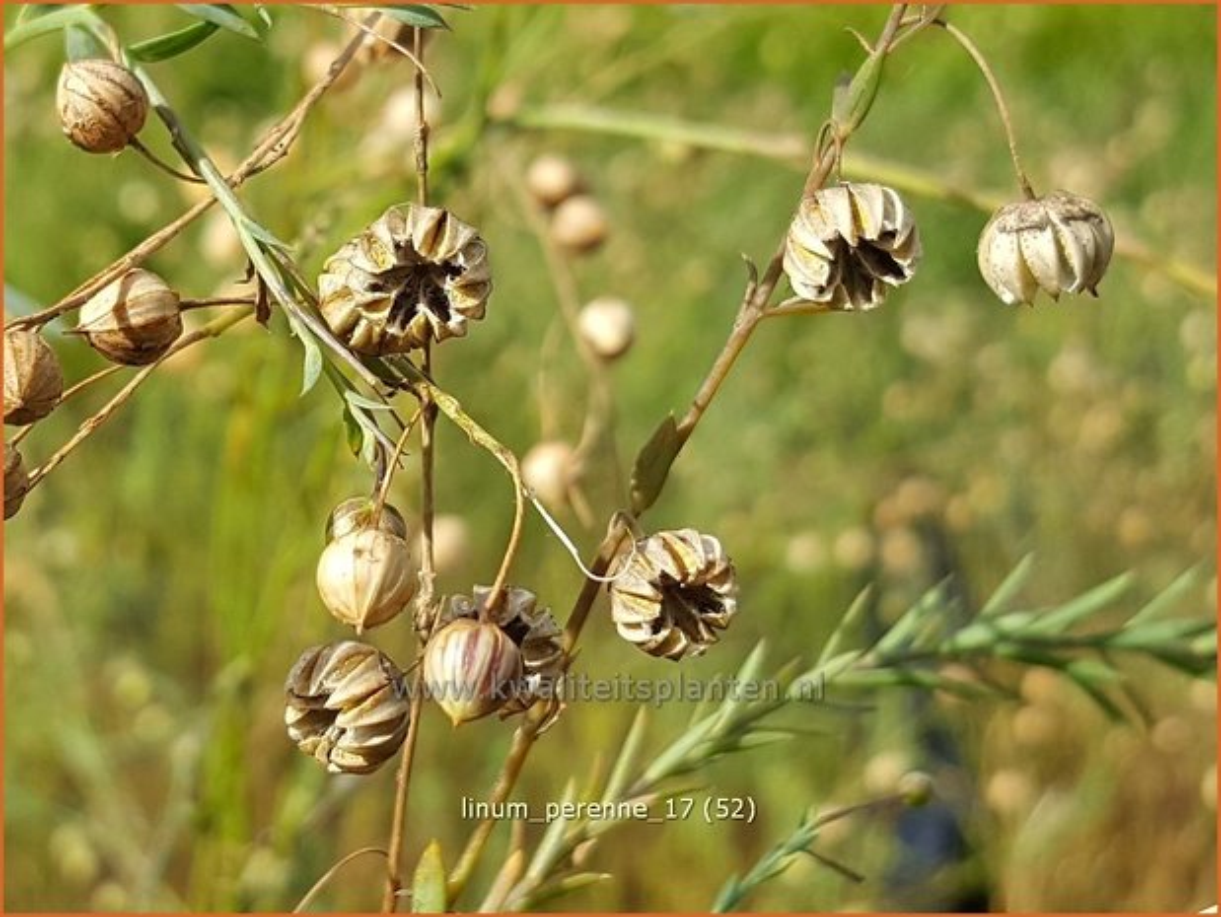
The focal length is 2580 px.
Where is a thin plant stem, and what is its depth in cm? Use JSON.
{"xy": [423, 525], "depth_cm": 11.0}
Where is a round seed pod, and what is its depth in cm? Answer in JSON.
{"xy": [405, 281], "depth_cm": 11.1}
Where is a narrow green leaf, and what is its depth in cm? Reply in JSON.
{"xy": [653, 464], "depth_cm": 11.6}
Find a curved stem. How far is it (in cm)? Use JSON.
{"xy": [997, 97], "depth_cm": 12.5}
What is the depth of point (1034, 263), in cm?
12.5
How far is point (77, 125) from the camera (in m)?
0.122
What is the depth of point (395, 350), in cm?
11.3
